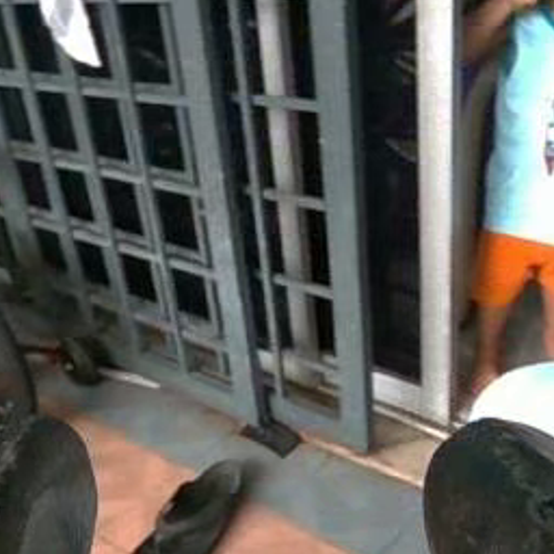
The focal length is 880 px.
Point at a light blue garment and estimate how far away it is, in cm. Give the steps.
Location: (533, 202)
Edge pixels: (548, 7), (548, 243)
Apparent span = 243 - 7 = 236 px
True span: about 30.5 cm
Distance from the camera = focal length * true span / apparent span = 880 * 30.5 / 236 = 113.7 cm
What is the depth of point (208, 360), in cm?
146.3
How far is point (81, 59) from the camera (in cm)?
126.0
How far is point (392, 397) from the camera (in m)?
1.333
